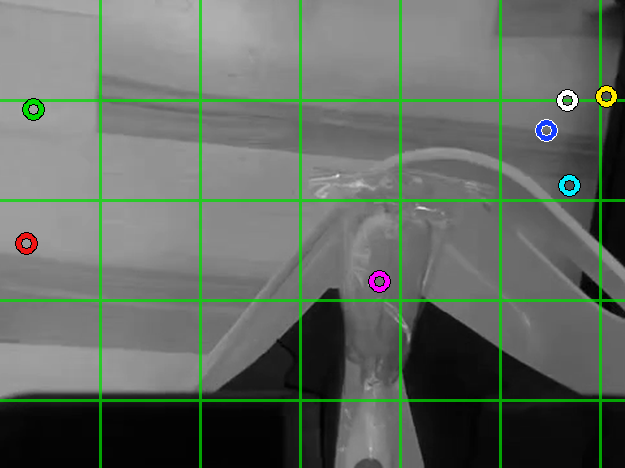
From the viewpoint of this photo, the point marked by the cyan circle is 0.185m away.
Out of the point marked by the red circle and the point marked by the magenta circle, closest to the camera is the point marked by the magenta circle.
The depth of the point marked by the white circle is 0.179m.
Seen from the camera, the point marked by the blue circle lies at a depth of 0.181m.
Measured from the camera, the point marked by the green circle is 0.171m away.
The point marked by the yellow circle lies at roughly 0.180m from the camera.
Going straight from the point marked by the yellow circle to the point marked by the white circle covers 0.019m.
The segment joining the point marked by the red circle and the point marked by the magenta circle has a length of 0.160m.
